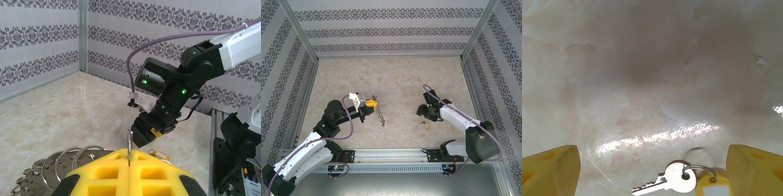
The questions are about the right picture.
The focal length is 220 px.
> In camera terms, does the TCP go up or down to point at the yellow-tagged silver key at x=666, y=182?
Down
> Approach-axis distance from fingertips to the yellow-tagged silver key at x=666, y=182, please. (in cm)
Approximately 2.0cm
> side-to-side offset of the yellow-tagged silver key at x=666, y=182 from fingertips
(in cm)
Right: 0.8cm
